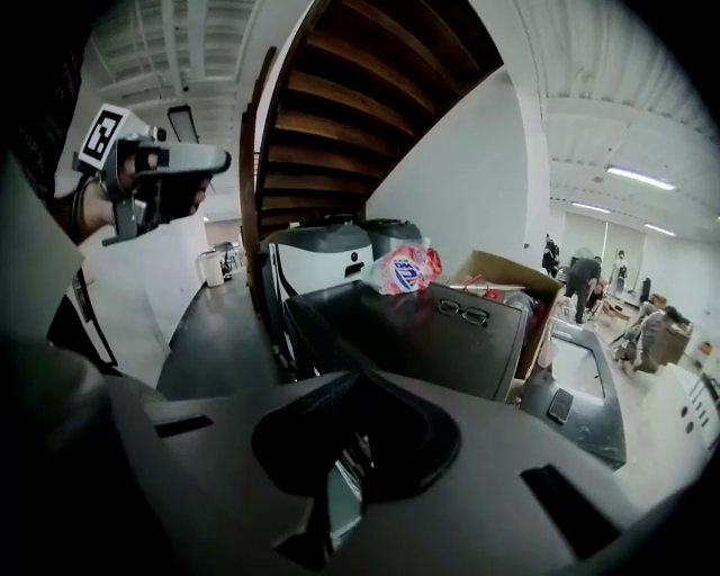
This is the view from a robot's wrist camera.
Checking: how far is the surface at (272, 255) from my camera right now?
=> 86.5 cm.
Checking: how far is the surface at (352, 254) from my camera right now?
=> 86.2 cm.
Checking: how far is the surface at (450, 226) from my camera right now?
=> 138.2 cm.
